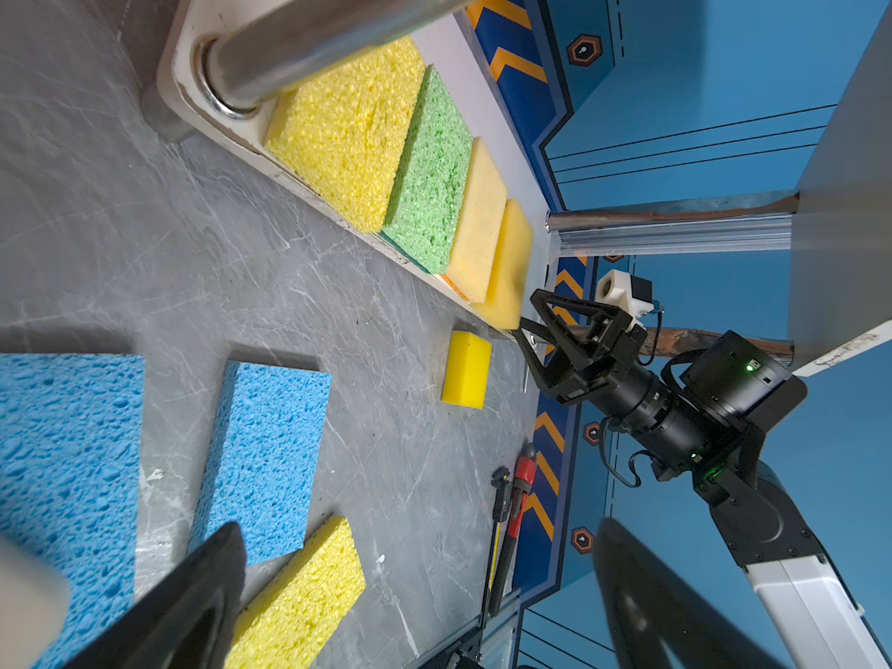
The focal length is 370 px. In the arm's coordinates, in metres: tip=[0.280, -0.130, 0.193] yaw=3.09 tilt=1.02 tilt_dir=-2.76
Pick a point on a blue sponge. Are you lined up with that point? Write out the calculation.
Blue sponge: at (272, 400)
Where the gripper would land if lowered straight down: (143, 423)
Gap right in the picture ≈ 0.074 m
Gap up in the picture ≈ -0.008 m (measured in the arm's xy plane; from this camera angle, the point appears above the landing spot)
Picture right, in the arm's axes = (cos(yaw), sin(yaw)) = (cos(3.09), sin(3.09)) = (-0.999, 0.052)
Picture up, in the arm's axes = (-sin(yaw), cos(yaw)) = (-0.052, -0.999)
Move = gap right × picture right + gap up × picture up = 0.074 × (-0.999, 0.052) + (-0.008) × (-0.052, -0.999) = (-0.074, 0.012) m
Goal = tip + move = (0.280, -0.130) + (-0.074, 0.012) = (0.206, -0.118) m
Length of the move = √((-0.074)² + 0.012²) = 0.075 m
Lined up (within 0.02 m)? 0.075 ≥ 0.02, so no
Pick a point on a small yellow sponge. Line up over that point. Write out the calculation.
Small yellow sponge: at (287, 623)
Where the gripper would land if lowered straight down: (143, 423)
Gap right in the picture ≈ 0.080 m
Gap up in the picture ≈ -0.162 m
Picture right, in the arm's axes = (cos(yaw), sin(yaw)) = (cos(3.09), sin(3.09)) = (-0.999, 0.052)
Picture up, in the arm's axes = (-sin(yaw), cos(yaw)) = (-0.052, -0.999)
Move = gap right × picture right + gap up × picture up = 0.080 × (-0.999, 0.052) + (-0.162) × (-0.052, -0.999) = (-0.071, 0.166) m
Goal = tip + move = (0.280, -0.130) + (-0.071, 0.166) = (0.209, 0.036) m
Length of the move = √((-0.071)² + 0.166²) = 0.181 m
Lined up before moving (within 0.02 m)? 0.181 ≥ 0.02, so no
